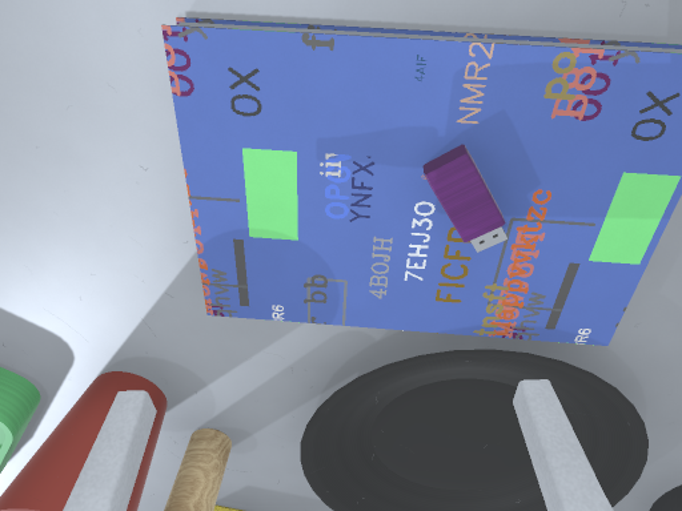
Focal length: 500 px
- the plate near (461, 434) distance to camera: 322 mm
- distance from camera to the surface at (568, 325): 247 mm
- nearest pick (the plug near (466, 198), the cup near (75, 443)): the plug
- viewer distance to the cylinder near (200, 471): 318 mm
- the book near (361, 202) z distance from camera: 216 mm
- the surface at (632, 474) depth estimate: 302 mm
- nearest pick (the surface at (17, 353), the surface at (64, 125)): the surface at (64, 125)
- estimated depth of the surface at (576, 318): 245 mm
